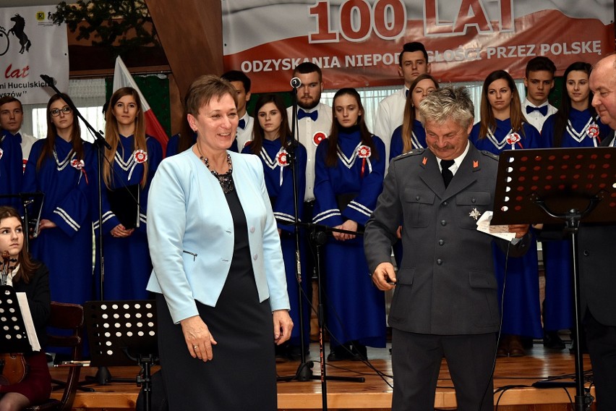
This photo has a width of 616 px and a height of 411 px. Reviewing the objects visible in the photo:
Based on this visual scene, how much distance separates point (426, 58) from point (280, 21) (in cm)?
167

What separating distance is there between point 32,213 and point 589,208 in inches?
172

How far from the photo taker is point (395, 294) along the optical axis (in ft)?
11.3

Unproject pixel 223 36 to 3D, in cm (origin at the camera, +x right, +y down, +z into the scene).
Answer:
(-79, -157, 733)

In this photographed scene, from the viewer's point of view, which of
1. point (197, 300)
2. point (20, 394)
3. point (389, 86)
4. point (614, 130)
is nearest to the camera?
point (197, 300)

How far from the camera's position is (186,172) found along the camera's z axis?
118 inches

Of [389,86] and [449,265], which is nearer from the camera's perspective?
[449,265]

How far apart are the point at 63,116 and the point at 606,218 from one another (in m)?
4.23

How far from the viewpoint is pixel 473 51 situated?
7234mm

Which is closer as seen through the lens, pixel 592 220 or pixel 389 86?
pixel 592 220

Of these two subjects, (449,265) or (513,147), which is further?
(513,147)

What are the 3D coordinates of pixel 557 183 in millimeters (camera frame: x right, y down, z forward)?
(943, -83, 2979)

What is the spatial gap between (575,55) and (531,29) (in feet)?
1.51

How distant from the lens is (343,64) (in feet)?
24.2

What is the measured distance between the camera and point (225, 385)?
9.83 feet

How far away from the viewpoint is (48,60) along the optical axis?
8164mm

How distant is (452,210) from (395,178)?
312 mm

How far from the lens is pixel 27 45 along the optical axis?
820 centimetres

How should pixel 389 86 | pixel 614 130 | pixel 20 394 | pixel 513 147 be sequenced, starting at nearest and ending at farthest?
pixel 614 130, pixel 20 394, pixel 513 147, pixel 389 86

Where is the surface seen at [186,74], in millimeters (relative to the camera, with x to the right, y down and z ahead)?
(-1041, -1122, 6785)

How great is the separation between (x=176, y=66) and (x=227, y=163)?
3.70 m

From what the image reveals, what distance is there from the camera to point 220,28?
286 inches

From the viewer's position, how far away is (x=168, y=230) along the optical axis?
292cm
